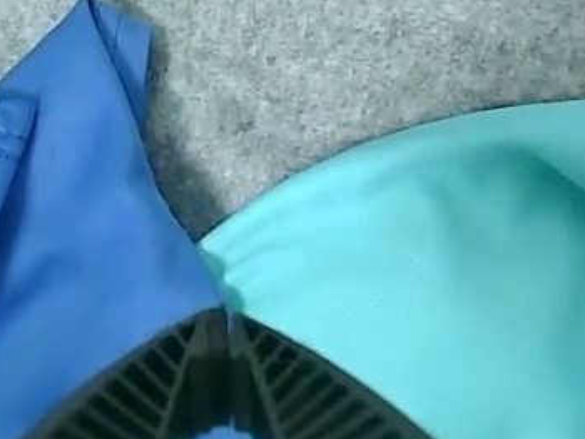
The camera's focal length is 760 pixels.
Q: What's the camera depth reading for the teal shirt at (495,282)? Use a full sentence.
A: The depth of the teal shirt at (495,282) is 202 millimetres.
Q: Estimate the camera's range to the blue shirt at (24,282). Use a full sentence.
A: From where the picture was taken, the blue shirt at (24,282) is about 219 millimetres away.
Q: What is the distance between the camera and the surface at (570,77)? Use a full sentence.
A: The surface at (570,77) is at a depth of 222 millimetres.
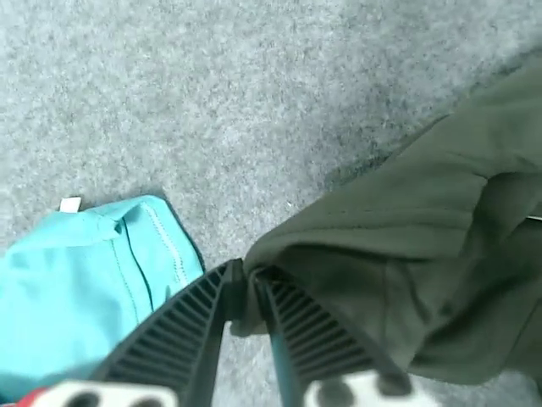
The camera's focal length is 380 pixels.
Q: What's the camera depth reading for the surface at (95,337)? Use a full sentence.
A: The depth of the surface at (95,337) is 214 millimetres.
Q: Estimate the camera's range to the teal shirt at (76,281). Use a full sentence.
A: From where the picture was taken, the teal shirt at (76,281) is about 218 millimetres away.
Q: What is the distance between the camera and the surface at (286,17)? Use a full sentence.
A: The surface at (286,17) is at a depth of 203 millimetres.
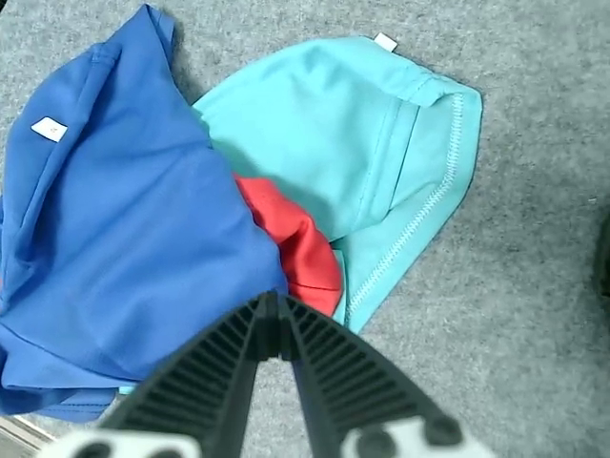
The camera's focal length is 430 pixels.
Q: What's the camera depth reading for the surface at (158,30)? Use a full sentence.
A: The depth of the surface at (158,30) is 257 millimetres.
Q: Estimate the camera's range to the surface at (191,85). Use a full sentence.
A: From where the picture was taken, the surface at (191,85) is about 262 millimetres away.
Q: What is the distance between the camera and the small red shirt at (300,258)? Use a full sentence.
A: The small red shirt at (300,258) is at a depth of 216 millimetres.
